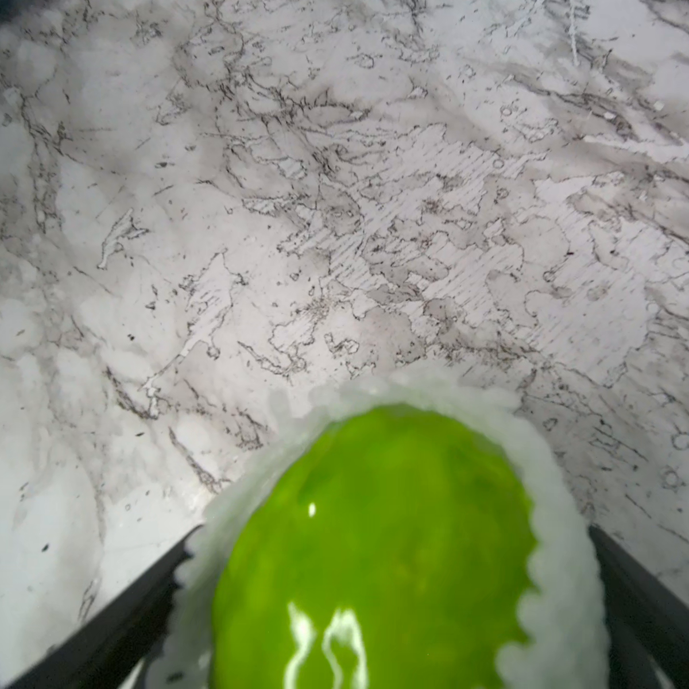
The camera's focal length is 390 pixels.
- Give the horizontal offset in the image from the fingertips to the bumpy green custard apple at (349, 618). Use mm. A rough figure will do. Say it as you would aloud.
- left by eight millimetres
